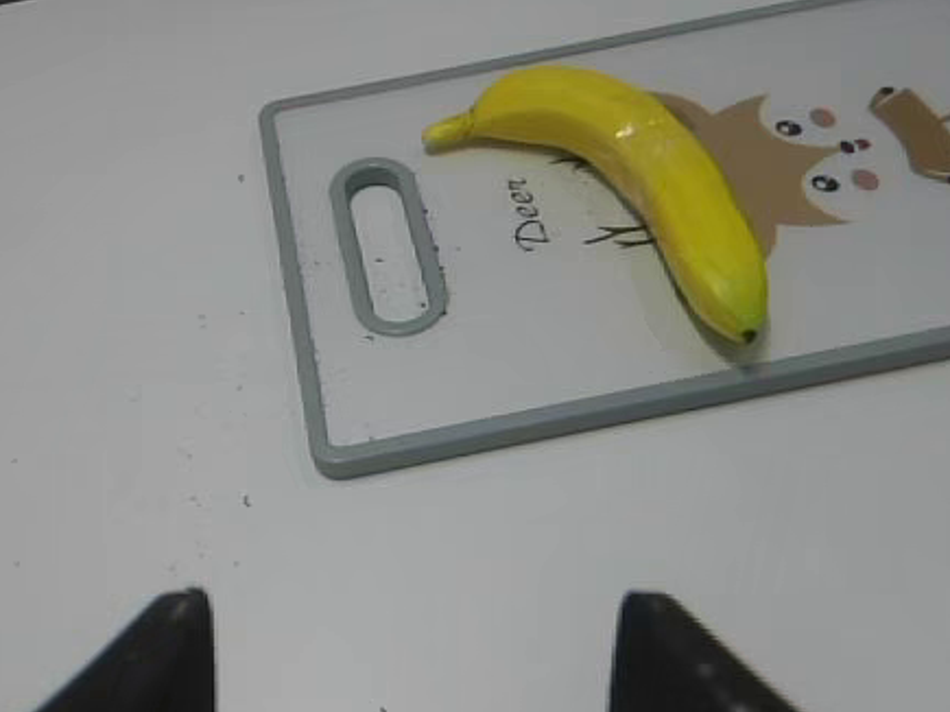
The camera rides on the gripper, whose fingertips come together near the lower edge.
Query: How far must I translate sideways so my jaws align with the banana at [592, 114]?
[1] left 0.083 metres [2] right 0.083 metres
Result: [2] right 0.083 metres
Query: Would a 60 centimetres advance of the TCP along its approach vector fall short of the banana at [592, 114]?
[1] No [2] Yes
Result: [1] No
